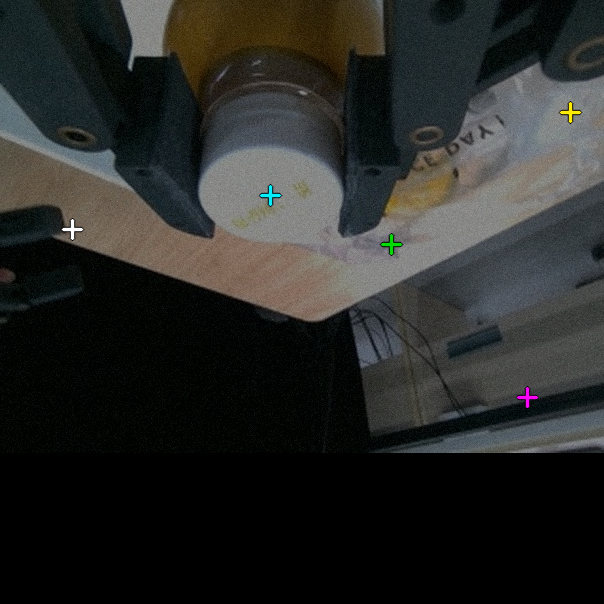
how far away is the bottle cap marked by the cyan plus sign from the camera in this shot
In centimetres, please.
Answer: 8.3 centimeters
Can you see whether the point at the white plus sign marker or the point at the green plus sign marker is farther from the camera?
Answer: the point at the white plus sign marker
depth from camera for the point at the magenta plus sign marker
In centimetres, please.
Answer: 124.7 centimeters
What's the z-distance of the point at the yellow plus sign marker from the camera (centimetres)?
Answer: 26.8 centimeters
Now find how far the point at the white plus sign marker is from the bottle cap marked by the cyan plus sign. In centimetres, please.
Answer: 48.3 centimeters
